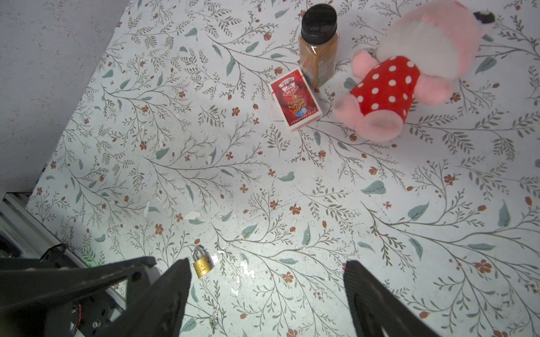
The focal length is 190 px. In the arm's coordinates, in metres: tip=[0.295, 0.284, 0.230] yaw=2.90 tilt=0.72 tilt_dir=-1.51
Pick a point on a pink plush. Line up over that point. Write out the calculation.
Pink plush: at (428, 47)
Spot straight below the gripper: (301, 228)
Error right in the image ≈ 0.164 m
Error up in the image ≈ 0.202 m
Image right, in the arm's axes = (cos(yaw), sin(yaw)) = (cos(2.90), sin(2.90)) = (-0.971, 0.239)
Image up, in the arm's axes = (-sin(yaw), cos(yaw)) = (-0.239, -0.971)
Move = error right × image right + error up × image up = 0.164 × (-0.971, 0.239) + 0.202 × (-0.239, -0.971) = (-0.208, -0.157) m
Goal = tip + move = (0.295, 0.284) + (-0.208, -0.157) = (0.087, 0.127) m
Distance to move = √((-0.208)² + (-0.157)²) = 0.261 m
Lined up already (within 0.02 m)? 0.261 ≥ 0.02, so no
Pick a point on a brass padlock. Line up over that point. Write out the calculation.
Brass padlock: at (201, 264)
Spot straight below the gripper: (301, 228)
Error right in the image ≈ -0.163 m
Error up in the image ≈ -0.056 m
Image right, in the arm's axes = (cos(yaw), sin(yaw)) = (cos(2.90), sin(2.90)) = (-0.971, 0.239)
Image up, in the arm's axes = (-sin(yaw), cos(yaw)) = (-0.239, -0.971)
Move = error right × image right + error up × image up = -0.163 × (-0.971, 0.239) + (-0.056) × (-0.239, -0.971) = (0.172, 0.015) m
Goal = tip + move = (0.295, 0.284) + (0.172, 0.015) = (0.467, 0.299) m
Distance to move = √(0.172² + 0.015²) = 0.173 m
Lined up already (within 0.02 m)? 0.173 ≥ 0.02, so no
